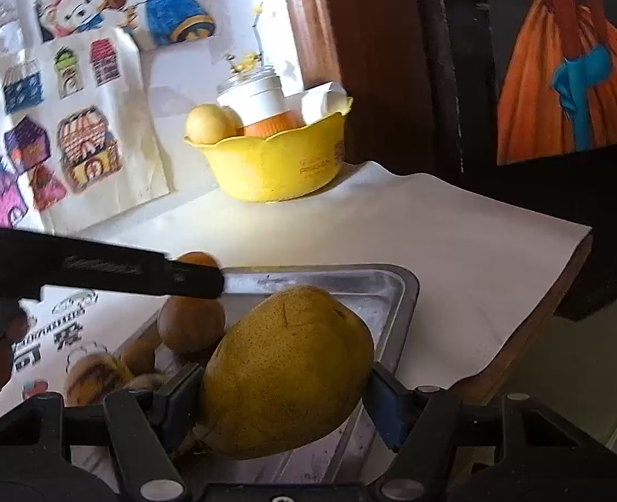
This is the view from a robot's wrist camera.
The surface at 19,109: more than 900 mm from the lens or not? no
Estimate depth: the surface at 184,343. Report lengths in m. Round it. The depth is 0.27 m.
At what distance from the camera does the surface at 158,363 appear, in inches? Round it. The camera is 11 in from the surface at 158,363.
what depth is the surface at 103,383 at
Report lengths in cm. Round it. 20 cm, roughly.
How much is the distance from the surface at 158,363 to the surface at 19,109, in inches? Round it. Best guess: 15 in.
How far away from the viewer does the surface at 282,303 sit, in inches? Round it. About 5 in.
